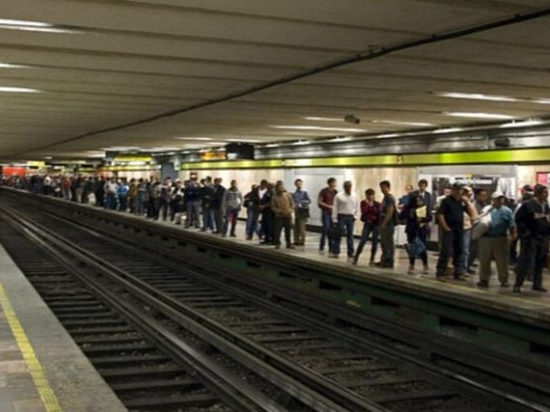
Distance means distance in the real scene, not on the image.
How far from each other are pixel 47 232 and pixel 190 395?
20.4 meters

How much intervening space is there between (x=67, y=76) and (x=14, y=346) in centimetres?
481

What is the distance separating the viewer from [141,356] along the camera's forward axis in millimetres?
8443

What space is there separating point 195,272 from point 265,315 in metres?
4.48

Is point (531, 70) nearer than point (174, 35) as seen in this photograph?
No

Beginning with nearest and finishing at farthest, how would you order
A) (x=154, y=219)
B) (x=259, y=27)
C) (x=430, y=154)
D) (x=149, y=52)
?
(x=259, y=27)
(x=149, y=52)
(x=430, y=154)
(x=154, y=219)

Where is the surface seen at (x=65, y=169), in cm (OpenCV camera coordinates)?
(-1918, -337, 6620)

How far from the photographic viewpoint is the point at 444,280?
1189 centimetres

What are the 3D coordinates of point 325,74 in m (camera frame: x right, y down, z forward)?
(0.66, -1.72, 9.52)

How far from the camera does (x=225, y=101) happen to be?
12.9 meters

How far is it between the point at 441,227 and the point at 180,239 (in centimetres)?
1067

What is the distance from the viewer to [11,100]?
13593mm

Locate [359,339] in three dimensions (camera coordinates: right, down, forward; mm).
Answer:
(1096, 1731, 9465)

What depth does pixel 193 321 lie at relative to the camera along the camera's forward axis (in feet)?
32.8

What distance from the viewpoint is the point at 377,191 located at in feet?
66.7

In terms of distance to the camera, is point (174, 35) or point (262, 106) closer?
point (174, 35)

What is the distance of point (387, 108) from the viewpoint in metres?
13.2

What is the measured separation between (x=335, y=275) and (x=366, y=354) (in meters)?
4.01

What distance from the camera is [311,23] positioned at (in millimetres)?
6736

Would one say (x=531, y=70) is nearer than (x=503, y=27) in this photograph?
No

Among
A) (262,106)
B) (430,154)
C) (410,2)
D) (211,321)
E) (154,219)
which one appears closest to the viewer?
(410,2)

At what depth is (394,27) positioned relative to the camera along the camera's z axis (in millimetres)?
6734

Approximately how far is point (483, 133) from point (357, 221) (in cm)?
596
